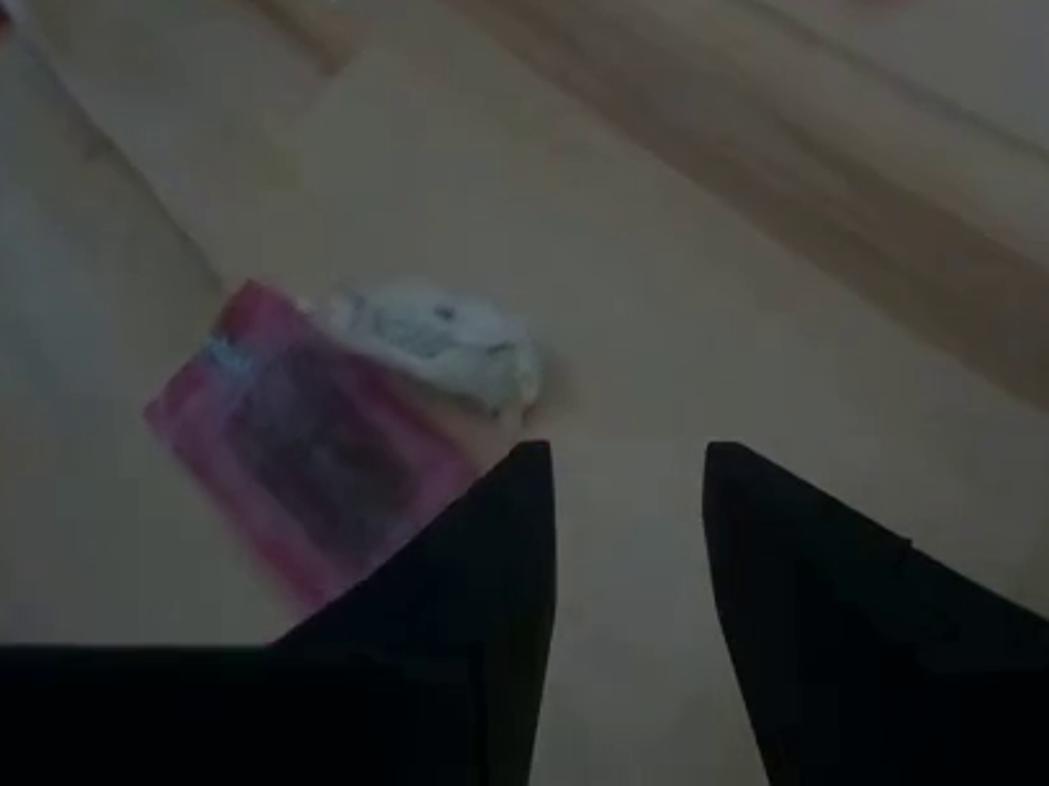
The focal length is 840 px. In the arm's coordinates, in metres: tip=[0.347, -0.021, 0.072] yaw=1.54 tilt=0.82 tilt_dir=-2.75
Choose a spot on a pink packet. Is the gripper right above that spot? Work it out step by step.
Pink packet: pixel (330, 468)
Where the gripper would land: (759, 548)
Error right in the image ~ -0.110 m
Error up in the image ~ 0.025 m
Image right, in the arm's axes = (cos(yaw), sin(yaw)) = (cos(1.54), sin(1.54)) = (0.031, 1.000)
Image up, in the arm's axes = (-sin(yaw), cos(yaw)) = (-1.000, 0.031)
Move = error right * image right + error up * image up = -0.110 * (0.031, 1.000) + 0.025 * (-1.000, 0.031) = (-0.028, -0.109) m
Target = tip + move = (0.347, -0.021) + (-0.028, -0.109) = (0.319, -0.130) m
Distance to move = sqrt((-0.028)**2 + (-0.109)**2) = 0.113 m
Lined up (within 0.02 m)? 0.113 >= 0.02, so no
